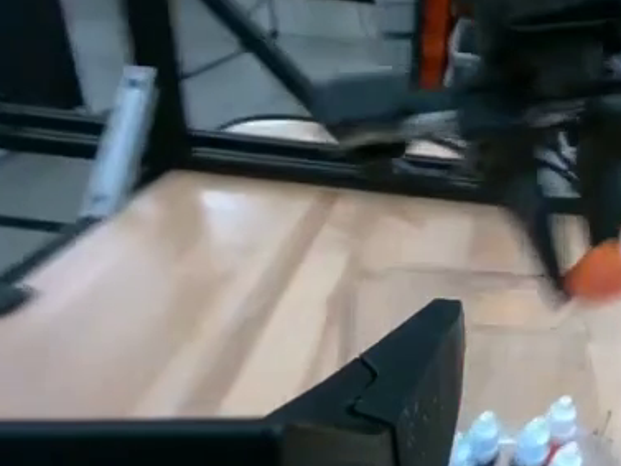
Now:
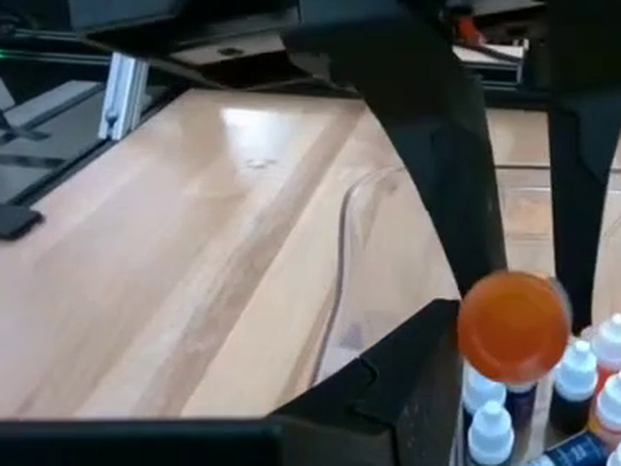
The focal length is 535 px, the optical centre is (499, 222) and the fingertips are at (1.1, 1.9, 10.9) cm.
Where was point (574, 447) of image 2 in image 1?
out of view
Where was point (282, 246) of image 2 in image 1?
[267, 325]
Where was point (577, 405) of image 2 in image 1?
out of view
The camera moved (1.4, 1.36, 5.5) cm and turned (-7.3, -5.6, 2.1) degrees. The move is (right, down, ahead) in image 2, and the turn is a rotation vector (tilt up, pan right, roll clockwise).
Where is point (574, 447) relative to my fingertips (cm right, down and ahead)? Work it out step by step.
Match in image 1: out of view, so can't triangulate
Depth ≈ 21.0 cm
Right of the camera = (x - centre x) * depth / focal length = (574 - 499) * 21.0 / 535 = 2.9 cm
Down from the camera = (y - centre y) * depth / focal length = (447 - 222) * 21.0 / 535 = 8.8 cm
Offset = (right, down, depth) - fingertips = (2.9, 8.8, 21.0) - (1.1, 1.9, 10.9) = (1.8, 6.9, 10.1) cm
Is that point where the fingertips would close? no
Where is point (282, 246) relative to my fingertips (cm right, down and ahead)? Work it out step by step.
Match in image 1: (267, 325)
Lens distortion: small
Without the rotation = (267, 325) rotated by (7.3, 5.6, -2.1) degrees = (333, 260)
Shift in x = 333 - 282 = 51 px
Pixels from centre = 333 - 499 = -166 px
Depth = (focal length * move right - pixels from centre * move ahead) / shift = (535 * 1.4 - (-166) * 5.5) / 51 = (749 - (-913)) / 51 = 1662 / 51 = 32.6 cm
Right of the camera = (x - centre x) * depth / focal length = (282 - 499) * 32.6 / 535 = -13.2 cm
Down from the camera = (y - centre y) * depth / focal length = (246 - 222) * 32.6 / 535 = 1.5 cm
Offset = (right, down, depth) - fingertips = (-13.2, 1.5, 32.6) - (1.1, 1.9, 10.9) = (-14.3, -0.4, 21.7) cm
Is that point where the fingertips would close? no
